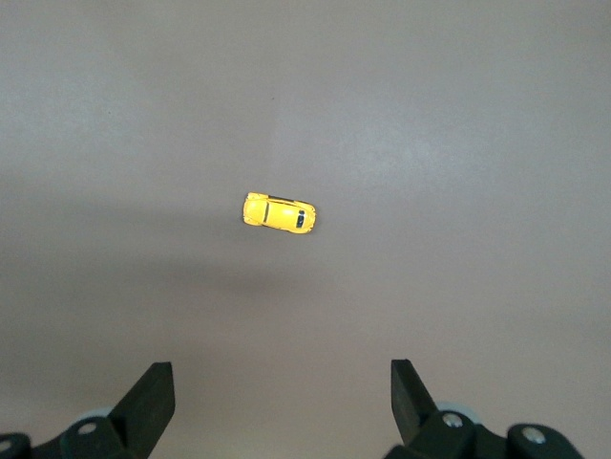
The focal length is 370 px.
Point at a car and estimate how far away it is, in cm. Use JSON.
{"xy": [279, 213], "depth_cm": 52.1}
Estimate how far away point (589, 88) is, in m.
0.52
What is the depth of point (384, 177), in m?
0.55
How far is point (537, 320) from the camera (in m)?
0.56
